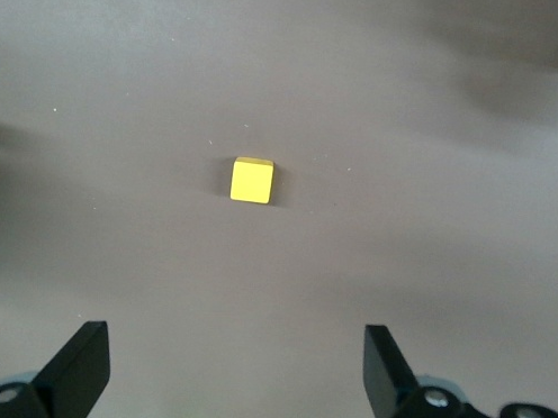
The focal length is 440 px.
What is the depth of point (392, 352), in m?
0.125
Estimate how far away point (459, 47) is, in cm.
55.9
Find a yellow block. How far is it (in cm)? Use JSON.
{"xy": [252, 174], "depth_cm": 55.3}
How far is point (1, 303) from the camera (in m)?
0.657
